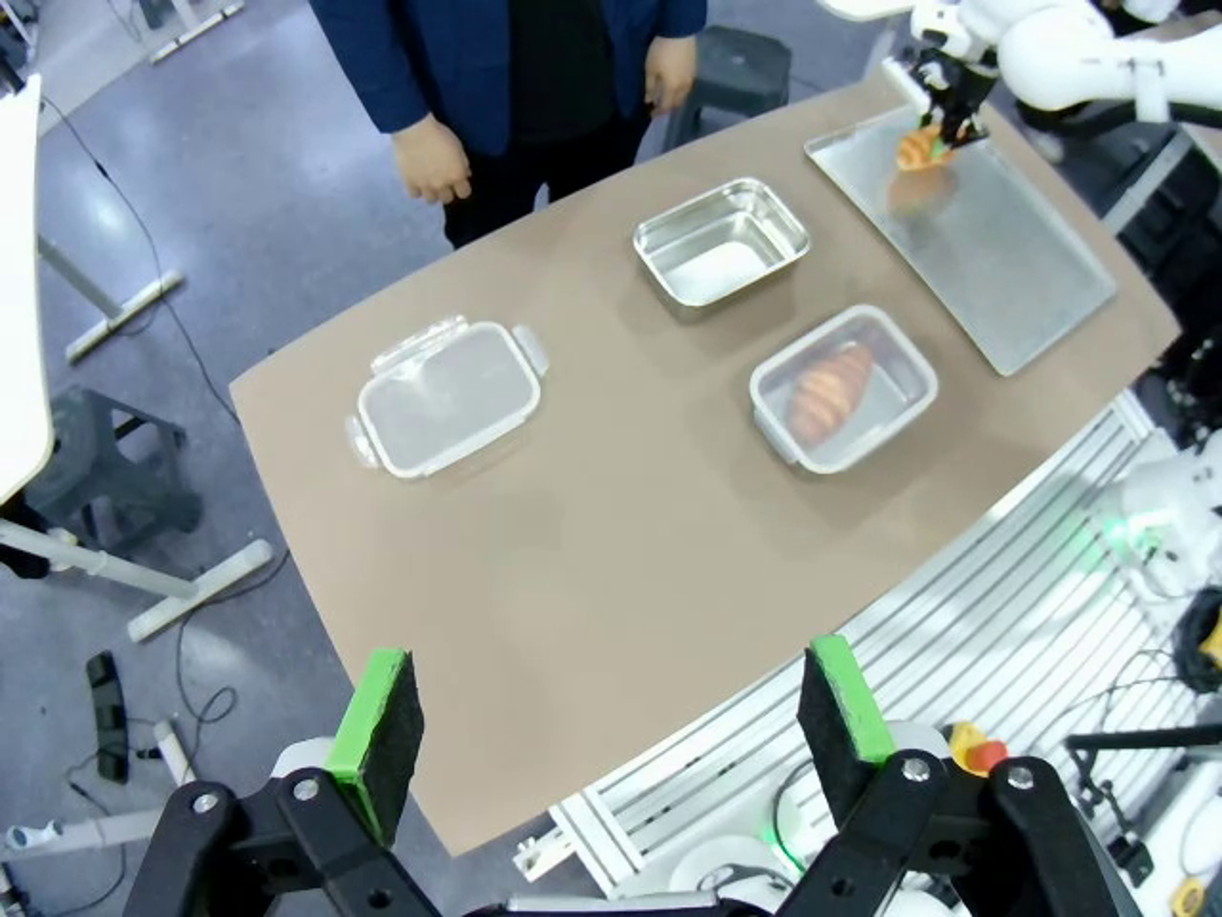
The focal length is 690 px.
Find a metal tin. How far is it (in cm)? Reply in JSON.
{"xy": [732, 237], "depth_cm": 81.3}
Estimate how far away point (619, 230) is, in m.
0.813
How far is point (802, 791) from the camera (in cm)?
73.1
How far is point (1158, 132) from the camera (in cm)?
211.6
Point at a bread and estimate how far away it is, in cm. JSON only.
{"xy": [829, 390], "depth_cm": 70.0}
